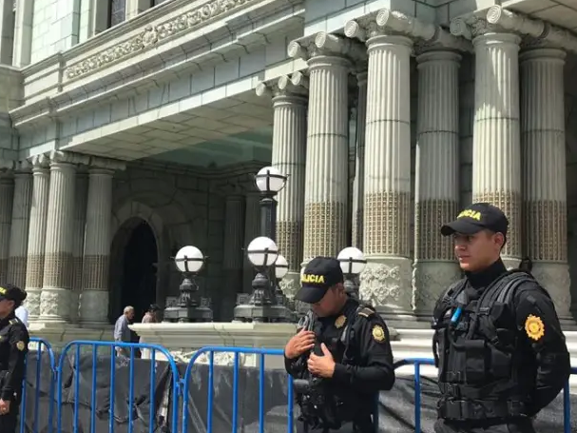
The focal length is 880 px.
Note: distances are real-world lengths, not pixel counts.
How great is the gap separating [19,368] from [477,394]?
4867mm

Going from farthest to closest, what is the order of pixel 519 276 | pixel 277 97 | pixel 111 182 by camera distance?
pixel 111 182, pixel 277 97, pixel 519 276

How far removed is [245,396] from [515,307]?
9.91ft

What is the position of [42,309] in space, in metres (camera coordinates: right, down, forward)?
(-5.80, 2.20, 21.03)

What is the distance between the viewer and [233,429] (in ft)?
20.1

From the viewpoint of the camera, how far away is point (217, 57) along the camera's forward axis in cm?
1676

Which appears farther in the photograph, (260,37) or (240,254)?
(240,254)

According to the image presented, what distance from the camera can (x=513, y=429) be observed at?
374 cm

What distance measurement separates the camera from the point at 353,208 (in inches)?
528

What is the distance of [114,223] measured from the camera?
25.7 meters

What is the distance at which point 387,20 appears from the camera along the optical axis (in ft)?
39.1

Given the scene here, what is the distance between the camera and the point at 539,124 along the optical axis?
12.1 meters

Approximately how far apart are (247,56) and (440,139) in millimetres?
5125

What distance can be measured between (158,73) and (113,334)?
6.00 meters

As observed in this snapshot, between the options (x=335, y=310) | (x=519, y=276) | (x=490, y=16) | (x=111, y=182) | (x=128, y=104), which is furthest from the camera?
(x=111, y=182)

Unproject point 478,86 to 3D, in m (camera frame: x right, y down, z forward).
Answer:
(2.57, -1.76, 11.92)

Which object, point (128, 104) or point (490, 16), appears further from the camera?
point (128, 104)

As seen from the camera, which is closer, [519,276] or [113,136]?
[519,276]

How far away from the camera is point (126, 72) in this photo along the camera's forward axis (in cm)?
1903

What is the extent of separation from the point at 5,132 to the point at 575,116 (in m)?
14.7

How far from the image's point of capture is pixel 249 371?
6.36m

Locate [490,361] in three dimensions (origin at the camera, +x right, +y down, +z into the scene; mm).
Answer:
(870, 624, 3794)

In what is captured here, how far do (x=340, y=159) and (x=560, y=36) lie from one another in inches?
139
